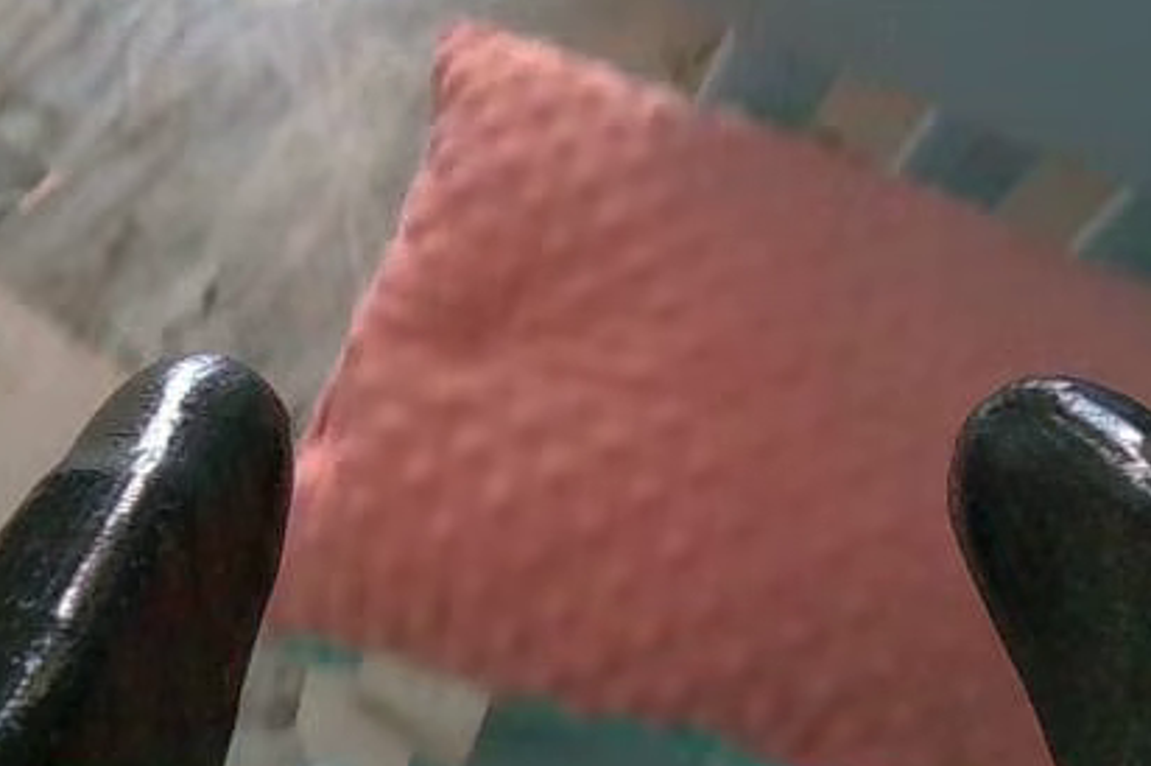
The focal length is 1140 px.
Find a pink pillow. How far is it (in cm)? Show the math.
Location: (669, 356)
Endpoints: (788, 764), (980, 215)
Apparent size = √((980 - 788)² + (764 - 215)²) = 582 px
Actual size ≈ 20.8 cm
Depth = focal length × actual size / apparent size = 1140 × 20.8 / 582 = 40.7 cm
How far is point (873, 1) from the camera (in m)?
0.43
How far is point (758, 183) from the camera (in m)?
0.41
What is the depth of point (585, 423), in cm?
36.3
